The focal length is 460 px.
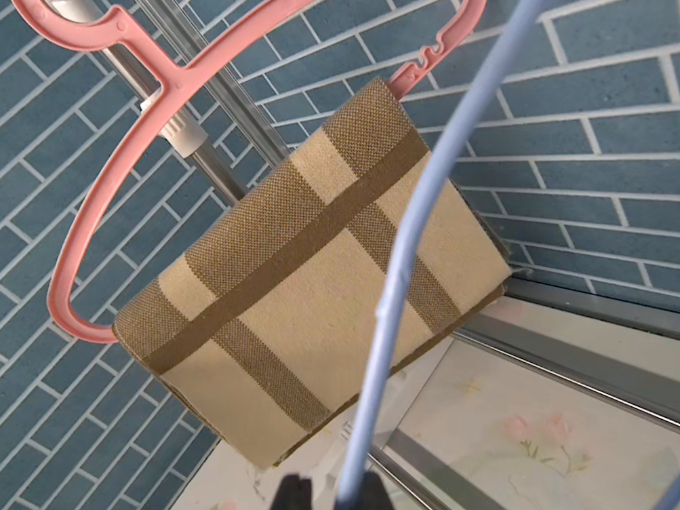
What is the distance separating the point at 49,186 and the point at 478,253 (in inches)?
21.43

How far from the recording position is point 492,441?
473 millimetres

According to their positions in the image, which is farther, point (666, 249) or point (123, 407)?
point (123, 407)

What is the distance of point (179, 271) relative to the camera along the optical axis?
0.35 m

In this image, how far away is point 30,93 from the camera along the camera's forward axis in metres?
0.55

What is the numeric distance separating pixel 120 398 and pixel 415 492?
45.3 cm

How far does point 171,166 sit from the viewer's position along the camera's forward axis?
0.67 metres

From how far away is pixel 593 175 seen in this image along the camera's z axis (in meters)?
0.41

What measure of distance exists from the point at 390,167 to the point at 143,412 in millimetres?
583

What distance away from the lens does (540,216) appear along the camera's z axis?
0.50 m

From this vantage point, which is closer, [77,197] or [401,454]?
[401,454]

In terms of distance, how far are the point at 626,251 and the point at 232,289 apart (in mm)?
375

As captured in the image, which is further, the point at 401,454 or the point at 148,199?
the point at 148,199

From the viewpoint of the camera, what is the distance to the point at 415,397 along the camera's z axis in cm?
55.7

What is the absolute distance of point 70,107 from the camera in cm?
58.1

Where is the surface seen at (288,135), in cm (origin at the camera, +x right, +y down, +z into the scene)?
(-8.2, -17.6, 71.0)

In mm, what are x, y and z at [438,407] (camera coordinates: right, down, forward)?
(110, 159, 531)

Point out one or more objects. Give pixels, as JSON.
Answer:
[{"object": "blue hanger", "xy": [391, 293]}]
